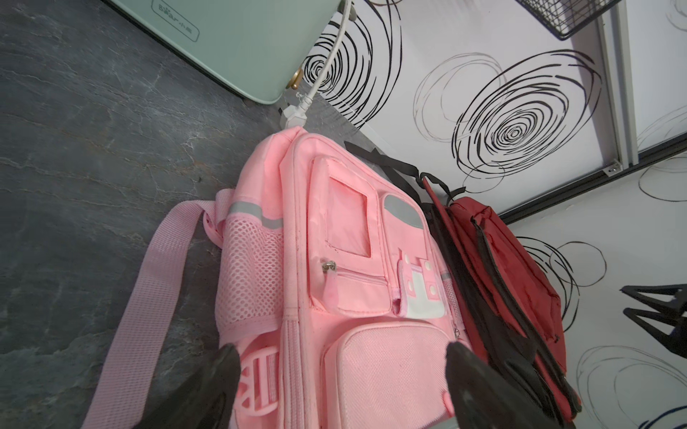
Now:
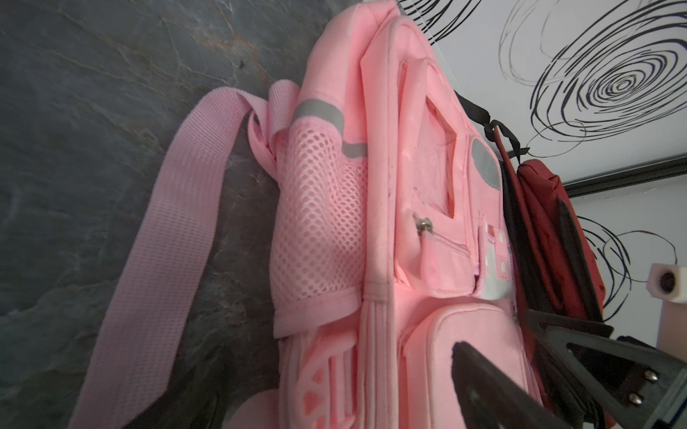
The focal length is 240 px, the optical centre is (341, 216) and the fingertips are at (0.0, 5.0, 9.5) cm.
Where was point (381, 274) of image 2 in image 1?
[291, 302]
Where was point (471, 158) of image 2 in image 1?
[384, 210]
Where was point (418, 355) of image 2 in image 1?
[331, 359]
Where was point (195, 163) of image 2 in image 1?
[167, 249]
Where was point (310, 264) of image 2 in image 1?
[237, 300]
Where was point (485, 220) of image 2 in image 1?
[404, 255]
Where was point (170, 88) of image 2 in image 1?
[151, 205]
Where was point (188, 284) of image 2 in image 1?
[161, 327]
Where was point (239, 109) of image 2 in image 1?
[196, 210]
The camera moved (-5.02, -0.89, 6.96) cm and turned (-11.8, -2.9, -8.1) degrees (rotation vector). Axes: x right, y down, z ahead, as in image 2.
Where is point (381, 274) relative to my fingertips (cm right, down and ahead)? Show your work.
Match in image 1: (291, 302)
Lens distortion: small
Corrected for the turn = (291, 302) rotated by (11.8, 2.9, 8.1) degrees = (298, 242)
Parallax in x = 298 − 381 = -83 px
Pixels from centre = 298 − 341 = -43 px
Depth = (focal length × move right − pixels from centre × move ahead) / parallax = (240 × (-5.02) − (-43) × 6.96) / (-83) = (-1204.8 − (-299.28)) / (-83) = -905.52 / (-83) = 10.9 cm
Right of the camera = (x − centre x) × depth / focal length = (381 − 341) × 10.9 / 240 = 1.8 cm
Down from the camera = (y − centre y) × depth / focal length = (274 − 216) × 10.9 / 240 = 2.6 cm
From the fingertips = (right, down, depth) − fingertips = (1.8, 2.6, 10.9) − (0.0, 5.0, 9.5) = (1.8, -2.4, 1.4) cm
Between the fingers? no
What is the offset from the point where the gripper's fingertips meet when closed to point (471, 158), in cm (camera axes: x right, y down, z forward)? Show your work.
Match in image 1: (384, 210)
Lens distortion: small
Corrected for the turn = (384, 210) rotated by (11.8, 2.9, 8.1) degrees = (402, 167)
Parallax in x = 402 − 471 = -69 px
Pixels from centre = 402 − 341 = 61 px
Depth = (focal length × move right − pixels from centre × move ahead) / parallax = (240 × (-5.02) − 61 × 6.96) / (-69) = (-1204.8 − 424.56) / (-69) = -1629.36 / (-69) = 23.6 cm
Right of the camera ≈ 12.8 cm
Down from the camera ≈ -5.3 cm
From the fingertips = (right, down, depth) − fingertips = (12.8, -5.3, 23.6) − (0.0, 5.0, 9.5) = (12.8, -10.3, 14.1) cm
Between the fingers? no
